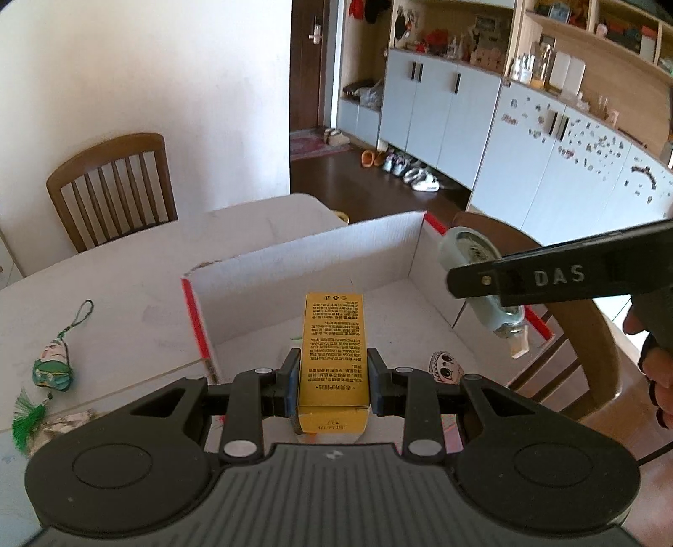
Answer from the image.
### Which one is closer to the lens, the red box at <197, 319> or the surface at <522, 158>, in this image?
The red box at <197, 319>

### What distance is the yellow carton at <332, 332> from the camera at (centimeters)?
15 cm

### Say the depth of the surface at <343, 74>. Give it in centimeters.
253 cm

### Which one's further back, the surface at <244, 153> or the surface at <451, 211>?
The surface at <451, 211>

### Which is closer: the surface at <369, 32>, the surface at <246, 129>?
The surface at <246, 129>

